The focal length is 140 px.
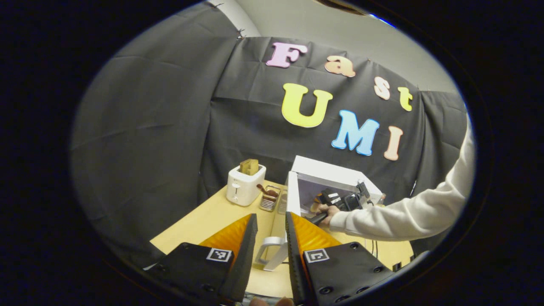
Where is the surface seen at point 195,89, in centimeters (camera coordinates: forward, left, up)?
(65.8, 48.6, 48.6)

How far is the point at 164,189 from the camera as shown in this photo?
0.623 meters

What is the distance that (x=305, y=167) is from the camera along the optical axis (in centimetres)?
59.2

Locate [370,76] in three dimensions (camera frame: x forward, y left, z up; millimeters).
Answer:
(716, -837, 781)

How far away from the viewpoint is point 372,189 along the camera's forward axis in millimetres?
444

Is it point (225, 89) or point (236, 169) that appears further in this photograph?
point (225, 89)

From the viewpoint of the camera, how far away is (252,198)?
0.611 m

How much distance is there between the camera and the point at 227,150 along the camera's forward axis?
3.017 ft

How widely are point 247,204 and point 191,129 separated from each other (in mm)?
628

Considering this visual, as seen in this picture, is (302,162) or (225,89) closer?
(302,162)

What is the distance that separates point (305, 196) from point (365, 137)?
74.9 centimetres

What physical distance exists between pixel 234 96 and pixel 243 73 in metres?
0.223

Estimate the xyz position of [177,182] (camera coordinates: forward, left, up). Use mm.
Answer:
(726, 625, -194)

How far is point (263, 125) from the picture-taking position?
87.8cm

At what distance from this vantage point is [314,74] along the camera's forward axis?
2.545ft

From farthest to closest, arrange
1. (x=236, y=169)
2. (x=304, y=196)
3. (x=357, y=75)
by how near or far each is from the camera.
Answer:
(x=357, y=75), (x=236, y=169), (x=304, y=196)

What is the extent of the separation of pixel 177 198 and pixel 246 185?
596 mm

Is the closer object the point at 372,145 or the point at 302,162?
the point at 302,162

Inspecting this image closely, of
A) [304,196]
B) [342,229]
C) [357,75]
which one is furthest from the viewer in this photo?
[357,75]

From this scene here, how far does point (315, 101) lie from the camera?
0.829 metres

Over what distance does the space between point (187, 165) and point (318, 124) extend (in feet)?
3.104

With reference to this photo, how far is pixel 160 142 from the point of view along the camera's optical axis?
56.1cm

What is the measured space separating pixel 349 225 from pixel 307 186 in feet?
0.864
